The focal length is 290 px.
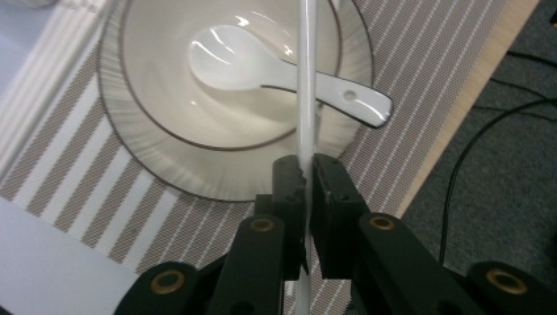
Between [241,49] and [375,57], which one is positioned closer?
[241,49]

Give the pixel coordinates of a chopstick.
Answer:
[305, 79]

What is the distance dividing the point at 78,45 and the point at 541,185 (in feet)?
4.059

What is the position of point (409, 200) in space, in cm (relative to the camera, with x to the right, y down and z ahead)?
(11.3, 3.7, 24.5)

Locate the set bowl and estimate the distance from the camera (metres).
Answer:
(163, 84), 0.173 metres

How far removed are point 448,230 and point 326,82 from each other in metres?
0.933

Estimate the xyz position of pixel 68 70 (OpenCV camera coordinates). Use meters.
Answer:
(-0.156, -0.065, 0.211)

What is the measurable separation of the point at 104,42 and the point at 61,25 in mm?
61

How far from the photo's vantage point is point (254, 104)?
0.200m

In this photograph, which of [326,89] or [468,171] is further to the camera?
[468,171]

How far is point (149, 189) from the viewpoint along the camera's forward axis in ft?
0.693

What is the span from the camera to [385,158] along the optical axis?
22.5cm

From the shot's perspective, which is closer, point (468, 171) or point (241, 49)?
point (241, 49)

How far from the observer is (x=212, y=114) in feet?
0.638

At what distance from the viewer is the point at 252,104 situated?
20.0 cm

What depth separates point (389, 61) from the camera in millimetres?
231

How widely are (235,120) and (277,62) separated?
0.052 metres

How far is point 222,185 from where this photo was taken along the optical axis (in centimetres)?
19.5

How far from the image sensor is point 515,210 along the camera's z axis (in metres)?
0.904
